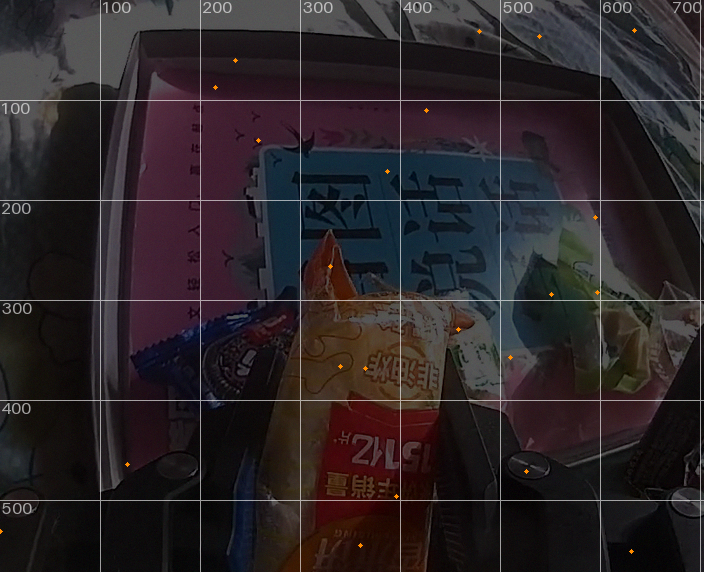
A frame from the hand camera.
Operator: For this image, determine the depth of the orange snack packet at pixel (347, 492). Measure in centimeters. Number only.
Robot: 8.8
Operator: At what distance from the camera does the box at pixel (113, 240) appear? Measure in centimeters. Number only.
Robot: 19.9
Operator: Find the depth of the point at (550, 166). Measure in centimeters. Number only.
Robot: 30.1
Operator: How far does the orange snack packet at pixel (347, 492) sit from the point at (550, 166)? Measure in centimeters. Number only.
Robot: 26.6
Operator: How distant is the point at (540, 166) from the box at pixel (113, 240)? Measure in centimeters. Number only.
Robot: 23.5
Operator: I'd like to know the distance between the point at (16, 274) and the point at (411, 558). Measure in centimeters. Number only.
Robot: 19.0
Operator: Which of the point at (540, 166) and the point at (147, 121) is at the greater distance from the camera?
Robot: point at (540, 166)
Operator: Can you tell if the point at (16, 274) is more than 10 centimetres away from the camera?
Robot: yes
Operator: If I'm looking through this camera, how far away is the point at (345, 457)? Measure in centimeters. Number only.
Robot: 8.9
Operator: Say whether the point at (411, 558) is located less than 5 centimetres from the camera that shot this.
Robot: no
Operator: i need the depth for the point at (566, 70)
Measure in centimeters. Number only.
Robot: 30.8
